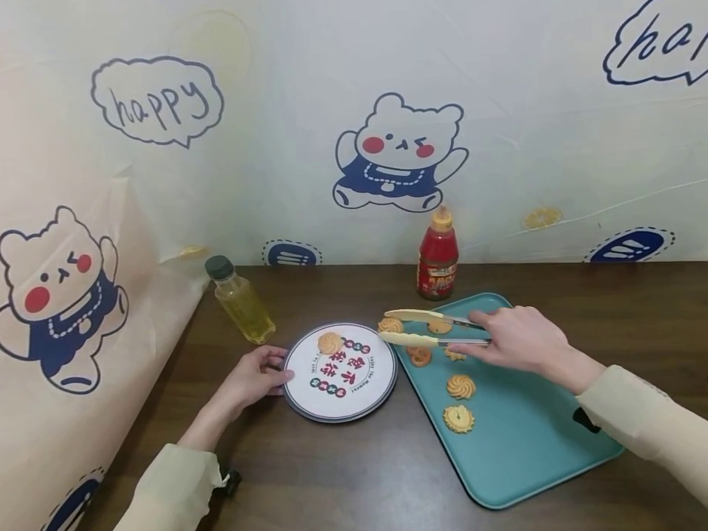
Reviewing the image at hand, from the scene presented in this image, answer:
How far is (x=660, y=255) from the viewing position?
2.078ft

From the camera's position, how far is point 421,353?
0.559 meters

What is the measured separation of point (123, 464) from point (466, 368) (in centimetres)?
50.6

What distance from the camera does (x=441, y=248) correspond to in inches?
22.17

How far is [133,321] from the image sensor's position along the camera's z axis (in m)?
0.542

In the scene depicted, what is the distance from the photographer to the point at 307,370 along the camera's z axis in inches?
22.30

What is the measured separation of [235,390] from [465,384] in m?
0.315

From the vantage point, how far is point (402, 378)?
0.537 meters

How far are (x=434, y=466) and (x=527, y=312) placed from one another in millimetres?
245

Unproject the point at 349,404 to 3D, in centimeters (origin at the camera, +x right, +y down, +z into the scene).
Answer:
(-0.6, 22.3, 51.6)

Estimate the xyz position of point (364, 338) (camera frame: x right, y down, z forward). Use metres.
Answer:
(0.018, 0.135, 0.594)

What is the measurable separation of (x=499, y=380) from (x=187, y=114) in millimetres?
570

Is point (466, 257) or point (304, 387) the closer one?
point (304, 387)

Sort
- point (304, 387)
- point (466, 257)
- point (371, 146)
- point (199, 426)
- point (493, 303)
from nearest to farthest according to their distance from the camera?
1. point (199, 426)
2. point (371, 146)
3. point (304, 387)
4. point (493, 303)
5. point (466, 257)

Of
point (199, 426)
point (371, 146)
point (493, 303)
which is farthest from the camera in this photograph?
point (493, 303)

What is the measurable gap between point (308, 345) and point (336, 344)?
0.047 meters

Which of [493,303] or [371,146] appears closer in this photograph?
[371,146]

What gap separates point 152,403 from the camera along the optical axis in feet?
1.828

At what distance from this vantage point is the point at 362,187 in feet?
1.806

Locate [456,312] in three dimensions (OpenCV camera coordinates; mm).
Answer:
(173, 88, 590)

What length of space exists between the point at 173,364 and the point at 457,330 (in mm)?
480

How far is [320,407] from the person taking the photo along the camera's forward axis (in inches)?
20.41

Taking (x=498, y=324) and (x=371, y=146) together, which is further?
(x=371, y=146)
